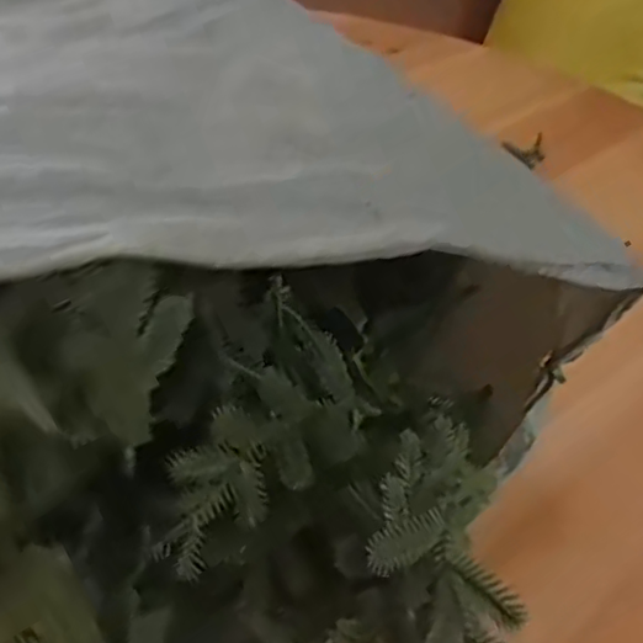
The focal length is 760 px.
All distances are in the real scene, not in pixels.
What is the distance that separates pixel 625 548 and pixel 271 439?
0.670 ft

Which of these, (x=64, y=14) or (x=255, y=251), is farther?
(x=64, y=14)

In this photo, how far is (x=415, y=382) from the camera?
417mm

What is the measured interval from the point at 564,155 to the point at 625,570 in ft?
1.254

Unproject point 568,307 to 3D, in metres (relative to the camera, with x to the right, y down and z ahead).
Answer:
(0.129, -0.008, 0.386)

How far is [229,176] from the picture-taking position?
28.0cm

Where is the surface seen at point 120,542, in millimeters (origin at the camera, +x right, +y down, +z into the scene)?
(-82, 92, 323)

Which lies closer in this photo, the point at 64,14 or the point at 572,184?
the point at 64,14

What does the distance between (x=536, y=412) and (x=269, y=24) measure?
23.3 centimetres

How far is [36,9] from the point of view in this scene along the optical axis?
1.181 ft

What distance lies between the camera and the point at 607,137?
619 millimetres

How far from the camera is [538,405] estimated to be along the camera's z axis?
38.2 cm

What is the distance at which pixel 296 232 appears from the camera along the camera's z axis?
0.267 metres

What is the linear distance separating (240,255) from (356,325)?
15.7 cm

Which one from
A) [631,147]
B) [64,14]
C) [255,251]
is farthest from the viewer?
[631,147]

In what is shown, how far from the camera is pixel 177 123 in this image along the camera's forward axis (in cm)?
29.1

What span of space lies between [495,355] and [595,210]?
284 millimetres

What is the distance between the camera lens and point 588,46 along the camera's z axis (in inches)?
45.99

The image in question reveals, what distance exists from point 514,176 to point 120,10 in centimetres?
20.3

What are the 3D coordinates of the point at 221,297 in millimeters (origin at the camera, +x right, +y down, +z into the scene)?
(-42, -11, 328)

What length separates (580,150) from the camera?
63.6 centimetres

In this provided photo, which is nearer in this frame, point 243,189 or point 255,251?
point 255,251

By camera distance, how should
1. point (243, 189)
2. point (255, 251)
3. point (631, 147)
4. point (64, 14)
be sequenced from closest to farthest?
point (255, 251) < point (243, 189) < point (64, 14) < point (631, 147)
